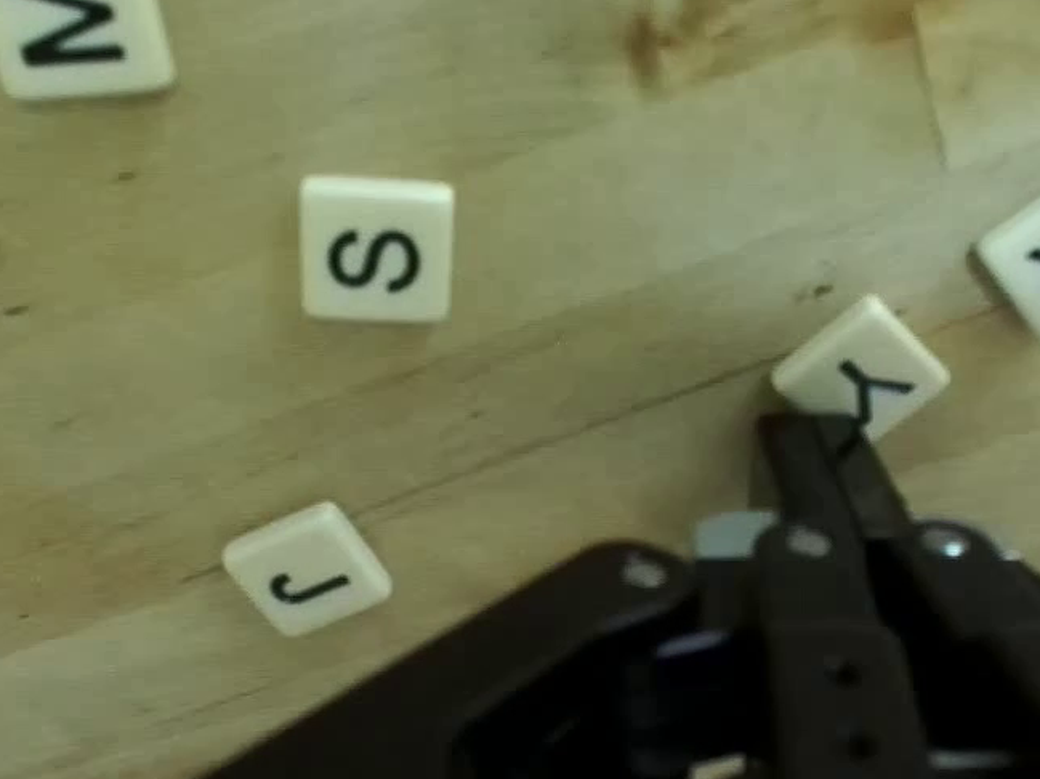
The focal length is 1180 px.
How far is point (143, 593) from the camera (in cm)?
18.0
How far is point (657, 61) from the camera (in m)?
0.144
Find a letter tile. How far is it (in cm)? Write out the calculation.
Location: (375, 249)
Edges: (299, 246), (451, 253)
Size in the image = √((451 − 299)² + (253 − 246)²) = 152 px
Real size ≈ 1.9 cm
Depth = focal length × real size / size in the image = 1180 × 1.9 / 152 = 14.8 cm
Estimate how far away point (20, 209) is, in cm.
14.6
